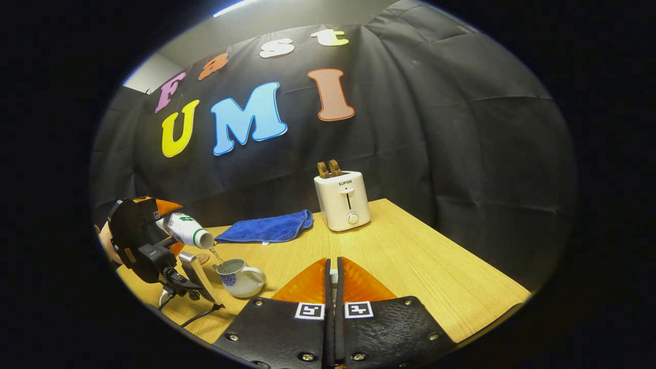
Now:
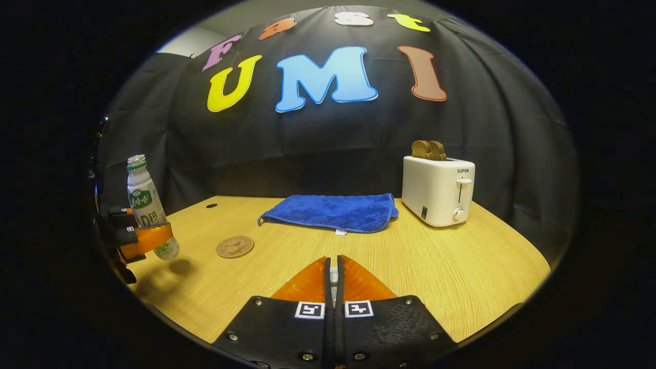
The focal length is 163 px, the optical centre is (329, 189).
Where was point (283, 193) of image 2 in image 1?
[232, 220]
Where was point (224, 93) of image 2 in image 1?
[174, 139]
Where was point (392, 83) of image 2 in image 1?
[301, 112]
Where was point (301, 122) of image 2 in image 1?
[233, 162]
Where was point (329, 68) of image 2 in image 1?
[249, 110]
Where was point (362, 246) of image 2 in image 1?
[276, 252]
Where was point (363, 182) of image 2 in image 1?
[289, 202]
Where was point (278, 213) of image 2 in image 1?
[225, 236]
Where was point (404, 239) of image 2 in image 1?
[308, 244]
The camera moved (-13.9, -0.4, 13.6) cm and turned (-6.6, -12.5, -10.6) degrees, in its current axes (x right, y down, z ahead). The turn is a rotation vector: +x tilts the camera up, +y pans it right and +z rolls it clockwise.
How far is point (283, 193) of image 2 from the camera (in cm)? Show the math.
Match in image 1: (232, 220)
Lens distortion: too large to triangulate
Estimated depth ≈ 62.6 cm
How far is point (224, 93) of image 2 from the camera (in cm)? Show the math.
Match in image 1: (174, 139)
Lens distortion: too large to triangulate
Estimated depth ≈ 52.2 cm
